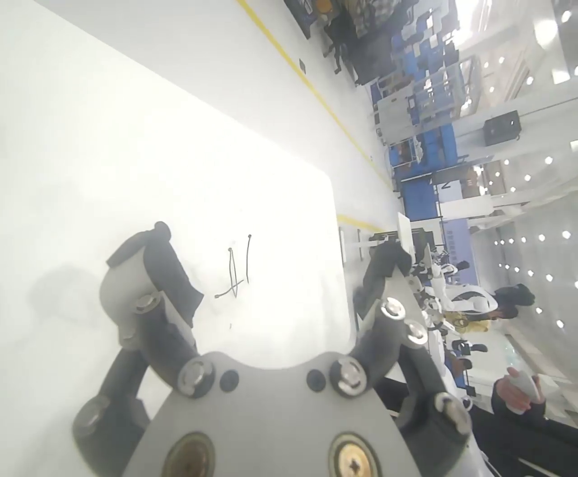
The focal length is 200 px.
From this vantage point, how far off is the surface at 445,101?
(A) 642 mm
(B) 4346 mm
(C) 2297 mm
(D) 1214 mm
B
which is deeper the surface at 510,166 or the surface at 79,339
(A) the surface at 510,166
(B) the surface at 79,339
A
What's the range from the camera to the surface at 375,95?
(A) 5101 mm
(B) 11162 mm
A
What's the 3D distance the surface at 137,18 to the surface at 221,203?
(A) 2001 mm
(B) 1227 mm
B
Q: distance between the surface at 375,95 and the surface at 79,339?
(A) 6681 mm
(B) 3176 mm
A
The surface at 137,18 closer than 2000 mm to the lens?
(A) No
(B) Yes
B
